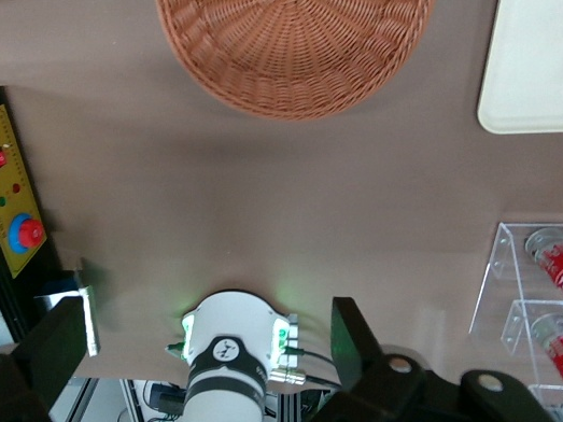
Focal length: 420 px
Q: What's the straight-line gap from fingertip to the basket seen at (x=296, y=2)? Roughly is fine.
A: Approximately 40 cm.
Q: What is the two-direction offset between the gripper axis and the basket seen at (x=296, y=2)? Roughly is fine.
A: 8 cm to the right, 19 cm up.
